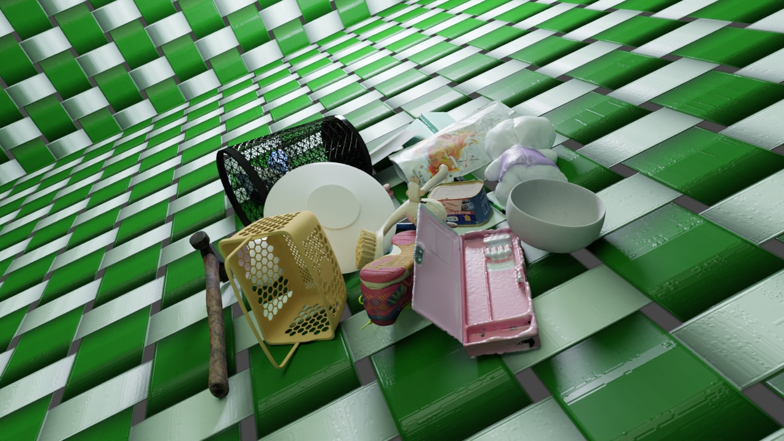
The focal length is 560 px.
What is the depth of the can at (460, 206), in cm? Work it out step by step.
Edge pixels: (428, 197), (487, 197)
Actual size parallel to the image plane: about 9.9 cm
Size in pixels = 487 - 428 = 59 px
Distance = focal length * actual size / size in pixels = 560 * 9.9 / 59 = 94.0 cm
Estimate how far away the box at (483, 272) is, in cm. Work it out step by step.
Edge pixels: (420, 206), (538, 346)
Actual size parallel to the image plane: about 24.5 cm
Size in pixels = sqrt((538 - 420)^2 + (346 - 206)^2) = 183 px
Distance = focal length * actual size / size in pixels = 560 * 24.5 / 183 = 75.0 cm
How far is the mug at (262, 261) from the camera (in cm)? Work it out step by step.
Edge pixels: (248, 241), (270, 285)
Actual size parallel to the image plane: about 8.7 cm
Size in pixels = sqrt((270 - 248)^2 + (285 - 241)^2) = 49 px
Distance = focal length * actual size / size in pixels = 560 * 8.7 / 49 = 99.4 cm
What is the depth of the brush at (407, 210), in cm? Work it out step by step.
Edge pixels: (446, 165), (356, 268)
Actual size parallel to the image plane: about 23.2 cm
Size in pixels = sqrt((446 - 356)^2 + (268 - 165)^2) = 137 px
Distance = focal length * actual size / size in pixels = 560 * 23.2 / 137 = 94.8 cm
